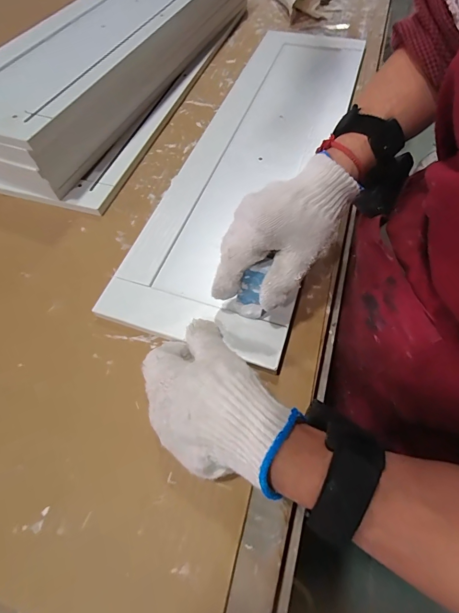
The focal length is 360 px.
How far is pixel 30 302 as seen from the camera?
377mm

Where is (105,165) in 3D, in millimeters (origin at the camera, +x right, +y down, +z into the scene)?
(-159, -184, 447)

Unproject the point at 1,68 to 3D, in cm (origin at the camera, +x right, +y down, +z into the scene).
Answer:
(-28.4, -29.7, 41.5)

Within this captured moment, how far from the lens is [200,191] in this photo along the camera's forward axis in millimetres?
417

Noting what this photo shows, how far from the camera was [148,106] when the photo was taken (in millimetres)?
495

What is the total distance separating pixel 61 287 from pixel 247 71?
43.6cm

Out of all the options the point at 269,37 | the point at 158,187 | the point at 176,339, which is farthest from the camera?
the point at 269,37

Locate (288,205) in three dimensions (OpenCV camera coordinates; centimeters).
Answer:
(4.6, -7.8, 26.2)

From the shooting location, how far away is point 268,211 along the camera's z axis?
0.862 feet

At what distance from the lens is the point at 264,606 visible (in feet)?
0.888

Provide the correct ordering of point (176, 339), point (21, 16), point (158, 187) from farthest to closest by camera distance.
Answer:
point (21, 16)
point (158, 187)
point (176, 339)

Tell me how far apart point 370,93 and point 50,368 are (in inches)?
14.78

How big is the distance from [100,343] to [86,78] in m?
0.304

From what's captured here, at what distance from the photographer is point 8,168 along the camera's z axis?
1.333 feet

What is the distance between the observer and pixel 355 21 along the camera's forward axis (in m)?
0.599

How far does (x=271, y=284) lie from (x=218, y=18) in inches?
23.32

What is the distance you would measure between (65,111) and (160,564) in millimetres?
413

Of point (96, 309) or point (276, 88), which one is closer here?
point (96, 309)

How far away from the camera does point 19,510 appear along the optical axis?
0.987 feet

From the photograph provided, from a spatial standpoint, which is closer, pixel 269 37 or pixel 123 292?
pixel 123 292

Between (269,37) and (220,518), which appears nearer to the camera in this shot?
(220,518)

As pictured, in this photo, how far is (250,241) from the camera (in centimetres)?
26.5

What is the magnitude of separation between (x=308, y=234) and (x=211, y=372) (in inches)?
4.79
